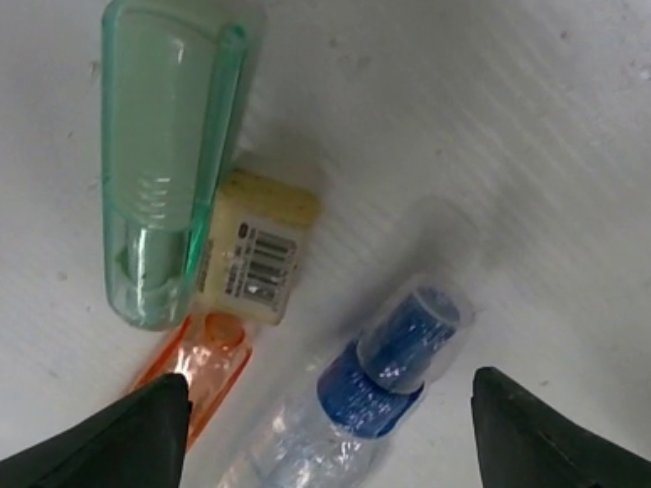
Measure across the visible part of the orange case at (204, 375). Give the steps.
True size ≈ 2.1 cm
Endpoints: (166, 345), (227, 393)
Size in pixels = √((227 - 166)² + (393 - 345)²) = 78 px
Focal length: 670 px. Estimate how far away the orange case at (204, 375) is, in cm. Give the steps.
Depth = focal length · true size / size in pixels = 670 · 2.1 / 78 = 18.0 cm
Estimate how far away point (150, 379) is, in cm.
18.4
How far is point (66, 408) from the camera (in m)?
0.21
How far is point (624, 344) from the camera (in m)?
0.17
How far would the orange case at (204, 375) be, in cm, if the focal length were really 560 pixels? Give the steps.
Depth = focal length · true size / size in pixels = 560 · 2.1 / 78 = 15.1 cm
